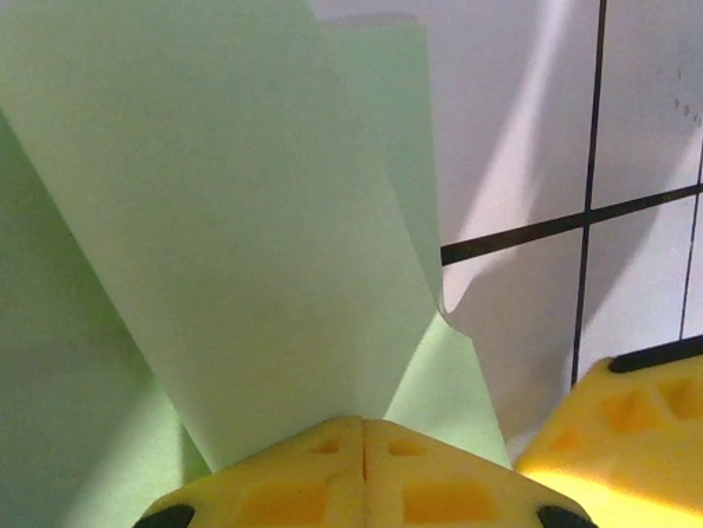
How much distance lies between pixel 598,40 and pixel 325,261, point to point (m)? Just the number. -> 0.101
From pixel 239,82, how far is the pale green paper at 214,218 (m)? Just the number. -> 0.018
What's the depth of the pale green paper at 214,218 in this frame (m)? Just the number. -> 0.070
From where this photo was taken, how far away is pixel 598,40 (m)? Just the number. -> 0.136
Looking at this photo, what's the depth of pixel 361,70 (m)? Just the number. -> 0.084
